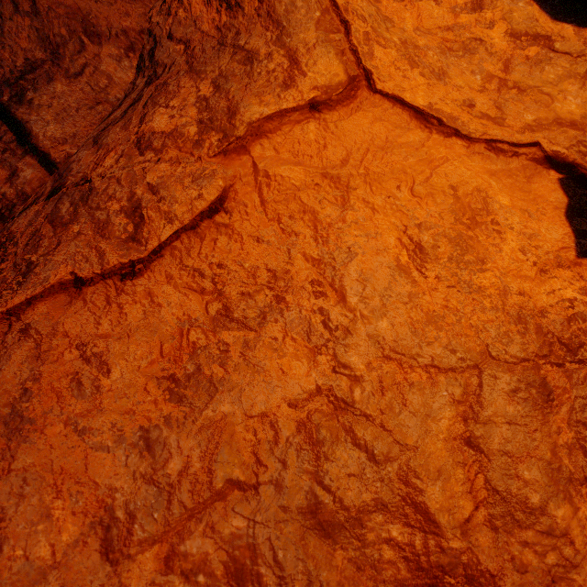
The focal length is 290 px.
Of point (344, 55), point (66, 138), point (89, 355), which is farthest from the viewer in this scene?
point (66, 138)

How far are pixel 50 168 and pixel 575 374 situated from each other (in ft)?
6.86

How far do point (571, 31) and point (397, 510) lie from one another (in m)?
1.84

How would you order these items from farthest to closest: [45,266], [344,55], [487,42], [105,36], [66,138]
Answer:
[105,36], [66,138], [487,42], [344,55], [45,266]

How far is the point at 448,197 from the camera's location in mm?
991

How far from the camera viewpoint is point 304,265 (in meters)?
0.96

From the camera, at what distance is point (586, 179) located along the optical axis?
40.7 inches

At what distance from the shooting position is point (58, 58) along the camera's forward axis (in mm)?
1489

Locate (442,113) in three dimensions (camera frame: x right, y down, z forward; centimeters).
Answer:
(55, -66, 107)

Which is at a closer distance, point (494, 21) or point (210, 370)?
point (210, 370)

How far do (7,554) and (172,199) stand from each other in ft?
3.33

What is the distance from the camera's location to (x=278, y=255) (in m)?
0.97

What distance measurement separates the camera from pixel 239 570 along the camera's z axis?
28.5 inches

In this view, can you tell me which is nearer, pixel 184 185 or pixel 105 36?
pixel 184 185

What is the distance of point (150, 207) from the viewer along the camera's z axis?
1.02 meters

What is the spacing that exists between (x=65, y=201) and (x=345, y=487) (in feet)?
4.40

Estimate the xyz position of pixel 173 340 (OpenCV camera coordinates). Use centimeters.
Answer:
(-37, 15, 90)

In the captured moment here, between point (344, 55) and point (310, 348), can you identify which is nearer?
point (310, 348)

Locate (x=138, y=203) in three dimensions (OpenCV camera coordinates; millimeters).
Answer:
(-544, -318, 1033)

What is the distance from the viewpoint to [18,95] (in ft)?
4.59

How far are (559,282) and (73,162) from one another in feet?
6.14

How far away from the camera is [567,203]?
1.01 metres

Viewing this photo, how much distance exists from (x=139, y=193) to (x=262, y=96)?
22.4 inches
